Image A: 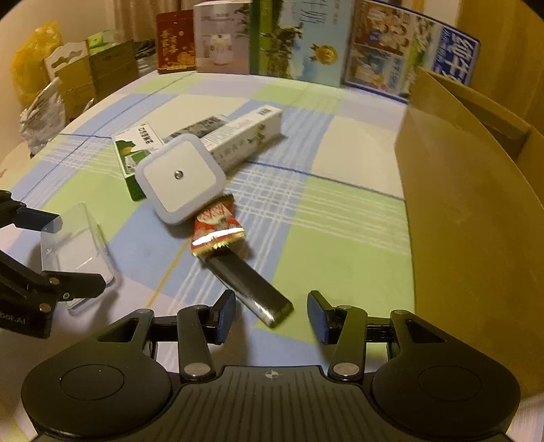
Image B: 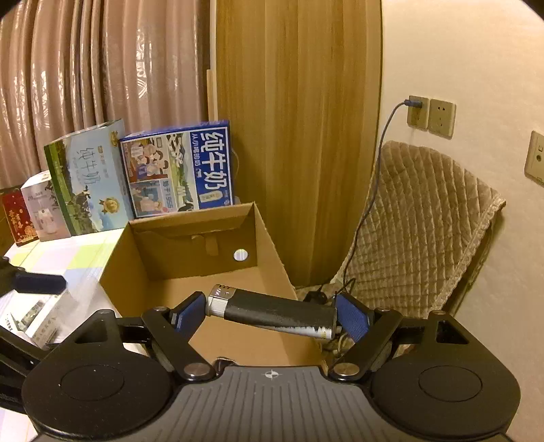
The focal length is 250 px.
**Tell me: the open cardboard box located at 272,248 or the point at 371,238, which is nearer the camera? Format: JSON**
{"estimate": "open cardboard box located at 272,248"}

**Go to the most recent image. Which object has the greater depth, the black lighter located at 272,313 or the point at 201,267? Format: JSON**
{"estimate": "point at 201,267"}

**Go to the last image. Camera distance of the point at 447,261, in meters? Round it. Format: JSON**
{"estimate_m": 0.45}

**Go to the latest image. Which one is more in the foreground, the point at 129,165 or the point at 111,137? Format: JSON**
{"estimate": "point at 111,137"}

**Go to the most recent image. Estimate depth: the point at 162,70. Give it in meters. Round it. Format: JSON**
{"estimate_m": 1.14}

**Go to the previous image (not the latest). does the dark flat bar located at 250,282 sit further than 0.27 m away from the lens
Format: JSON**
{"estimate": false}

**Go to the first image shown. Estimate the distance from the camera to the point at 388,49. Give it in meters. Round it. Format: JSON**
{"estimate_m": 0.39}

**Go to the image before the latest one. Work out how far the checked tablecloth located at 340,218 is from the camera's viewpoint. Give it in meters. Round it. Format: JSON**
{"estimate_m": 0.23}

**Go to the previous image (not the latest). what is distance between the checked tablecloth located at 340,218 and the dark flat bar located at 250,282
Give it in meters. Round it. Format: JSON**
{"estimate_m": 0.11}

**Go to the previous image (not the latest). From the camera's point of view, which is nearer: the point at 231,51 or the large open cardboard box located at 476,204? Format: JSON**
{"estimate": "large open cardboard box located at 476,204"}

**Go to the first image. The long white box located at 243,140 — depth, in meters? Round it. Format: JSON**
{"estimate_m": 0.26}

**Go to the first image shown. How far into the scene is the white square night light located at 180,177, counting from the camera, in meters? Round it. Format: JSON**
{"estimate_m": 0.20}

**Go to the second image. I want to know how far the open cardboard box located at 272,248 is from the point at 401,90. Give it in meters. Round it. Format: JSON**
{"estimate_m": 0.65}

